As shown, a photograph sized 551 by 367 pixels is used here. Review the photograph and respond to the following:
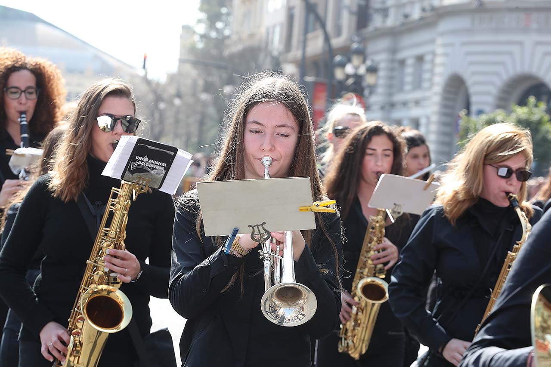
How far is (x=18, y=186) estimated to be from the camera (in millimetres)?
4785

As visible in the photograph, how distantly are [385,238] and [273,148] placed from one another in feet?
7.03

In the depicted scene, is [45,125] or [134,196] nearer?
[134,196]

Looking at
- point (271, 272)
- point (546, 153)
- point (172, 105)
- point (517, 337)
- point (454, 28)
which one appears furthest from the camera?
point (172, 105)

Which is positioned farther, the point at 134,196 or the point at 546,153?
the point at 546,153

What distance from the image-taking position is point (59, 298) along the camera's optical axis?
3652mm

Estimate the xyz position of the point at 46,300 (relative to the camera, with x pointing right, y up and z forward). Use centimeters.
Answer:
(-115, -59, 366)

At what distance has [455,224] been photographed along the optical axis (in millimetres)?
3873

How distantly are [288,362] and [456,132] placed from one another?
2504cm

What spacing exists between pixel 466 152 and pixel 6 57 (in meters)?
3.41

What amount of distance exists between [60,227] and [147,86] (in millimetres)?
46593

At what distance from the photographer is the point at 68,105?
17.8 ft

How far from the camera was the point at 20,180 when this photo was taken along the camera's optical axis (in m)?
4.78

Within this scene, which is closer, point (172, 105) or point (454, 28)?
point (454, 28)

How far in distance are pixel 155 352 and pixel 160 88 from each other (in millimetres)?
46782

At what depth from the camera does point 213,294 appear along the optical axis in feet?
8.82

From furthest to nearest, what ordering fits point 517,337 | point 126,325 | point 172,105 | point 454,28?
point 172,105
point 454,28
point 126,325
point 517,337

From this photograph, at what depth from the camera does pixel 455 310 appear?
379cm

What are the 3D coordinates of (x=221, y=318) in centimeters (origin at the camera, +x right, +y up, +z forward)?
(-21, -52, 282)

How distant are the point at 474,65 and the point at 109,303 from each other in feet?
91.5

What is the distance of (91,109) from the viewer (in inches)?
154

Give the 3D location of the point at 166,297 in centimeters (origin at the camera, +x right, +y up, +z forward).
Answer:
(-53, -56, 357)

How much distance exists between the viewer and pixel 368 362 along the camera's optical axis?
4.79 m
